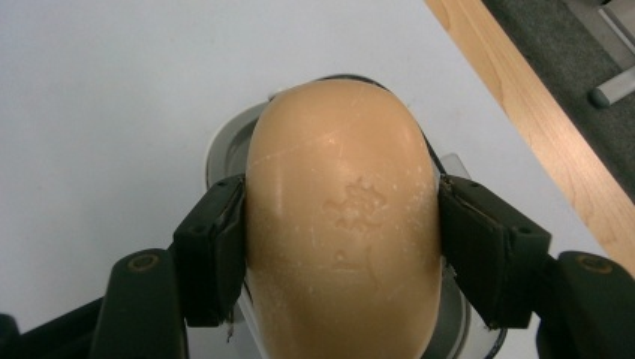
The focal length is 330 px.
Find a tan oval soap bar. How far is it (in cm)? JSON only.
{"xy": [345, 258], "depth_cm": 7.6}
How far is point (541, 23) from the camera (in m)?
1.088
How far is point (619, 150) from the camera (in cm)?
101.2
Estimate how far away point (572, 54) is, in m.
1.074
